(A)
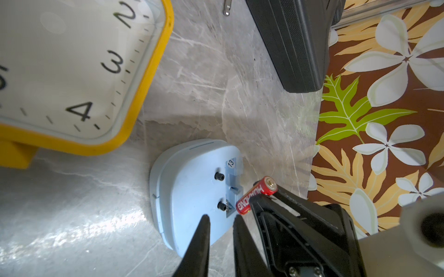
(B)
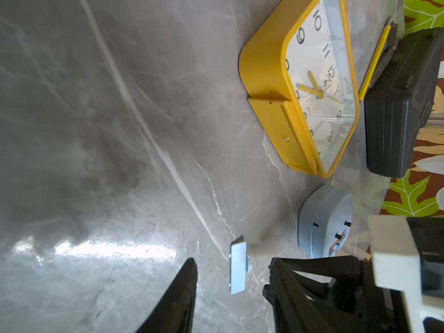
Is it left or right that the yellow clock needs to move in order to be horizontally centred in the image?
left
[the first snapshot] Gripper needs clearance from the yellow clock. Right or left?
right
